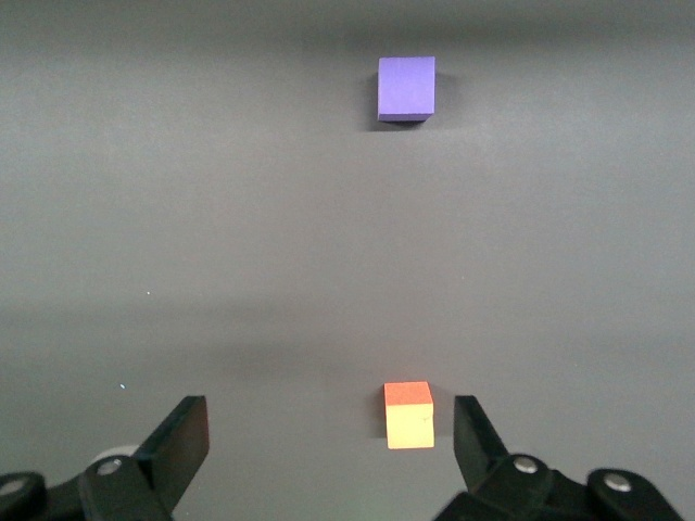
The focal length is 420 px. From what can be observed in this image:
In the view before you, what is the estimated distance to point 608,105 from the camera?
0.51m

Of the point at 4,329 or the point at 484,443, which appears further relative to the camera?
the point at 4,329

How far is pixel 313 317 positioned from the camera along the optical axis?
0.58 metres

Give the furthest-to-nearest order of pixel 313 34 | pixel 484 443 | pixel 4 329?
pixel 4 329 → pixel 313 34 → pixel 484 443

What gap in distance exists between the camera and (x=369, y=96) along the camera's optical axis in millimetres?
521

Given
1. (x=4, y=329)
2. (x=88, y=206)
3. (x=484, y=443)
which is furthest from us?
(x=4, y=329)

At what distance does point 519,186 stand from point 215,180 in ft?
1.29

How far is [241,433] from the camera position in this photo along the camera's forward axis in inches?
24.24

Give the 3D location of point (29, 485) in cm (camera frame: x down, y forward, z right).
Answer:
(5.3, 9.8, -7.5)

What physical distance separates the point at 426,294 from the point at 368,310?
8.0 cm

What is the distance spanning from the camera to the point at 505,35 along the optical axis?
501 mm

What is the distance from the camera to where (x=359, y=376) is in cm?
59.1

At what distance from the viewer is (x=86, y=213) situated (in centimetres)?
56.5

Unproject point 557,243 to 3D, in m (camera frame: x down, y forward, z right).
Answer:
(-0.024, 0.544, 0.270)

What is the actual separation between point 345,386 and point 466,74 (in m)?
0.44

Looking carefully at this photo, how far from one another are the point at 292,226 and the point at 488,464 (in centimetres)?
46.8

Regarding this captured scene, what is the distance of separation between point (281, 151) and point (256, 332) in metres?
0.25

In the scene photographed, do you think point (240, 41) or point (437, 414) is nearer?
point (240, 41)

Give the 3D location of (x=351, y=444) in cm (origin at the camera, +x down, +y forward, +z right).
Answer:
(26.6, 61.1, 0.1)

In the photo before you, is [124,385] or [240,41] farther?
[124,385]

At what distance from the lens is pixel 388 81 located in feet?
1.52

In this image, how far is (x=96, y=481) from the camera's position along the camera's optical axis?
0.10 meters

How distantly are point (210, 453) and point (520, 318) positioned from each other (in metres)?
0.49
